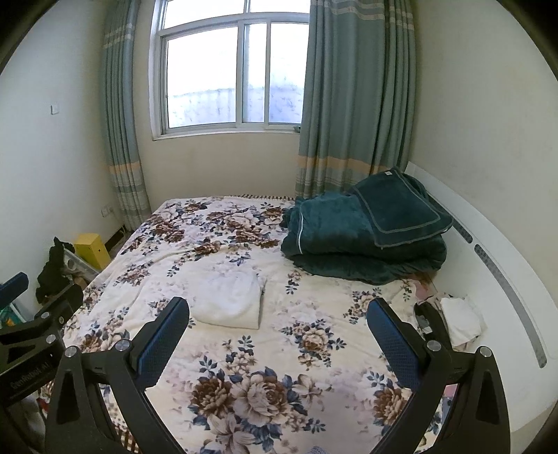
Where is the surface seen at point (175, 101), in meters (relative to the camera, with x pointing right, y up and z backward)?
(-1.067, 1.377, -1.752)

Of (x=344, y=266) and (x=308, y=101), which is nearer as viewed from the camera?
(x=344, y=266)

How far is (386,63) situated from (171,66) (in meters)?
2.027

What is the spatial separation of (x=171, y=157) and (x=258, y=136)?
909 millimetres

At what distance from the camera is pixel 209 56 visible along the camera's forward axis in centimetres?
149.1

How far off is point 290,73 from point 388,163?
124.0 centimetres

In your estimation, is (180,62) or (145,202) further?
(145,202)

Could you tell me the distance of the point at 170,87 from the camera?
164.4 centimetres

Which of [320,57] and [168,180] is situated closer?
[320,57]

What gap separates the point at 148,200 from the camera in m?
2.150

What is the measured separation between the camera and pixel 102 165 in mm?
1667

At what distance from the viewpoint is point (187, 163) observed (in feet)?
6.353

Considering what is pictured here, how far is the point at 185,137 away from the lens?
1.789 meters

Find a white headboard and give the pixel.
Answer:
[495, 265]

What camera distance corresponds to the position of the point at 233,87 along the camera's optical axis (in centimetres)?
171.2

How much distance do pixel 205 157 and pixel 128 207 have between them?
1098mm

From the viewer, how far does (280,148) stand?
1.863 meters

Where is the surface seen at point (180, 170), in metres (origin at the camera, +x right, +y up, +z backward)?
(-0.992, 0.643, -1.979)
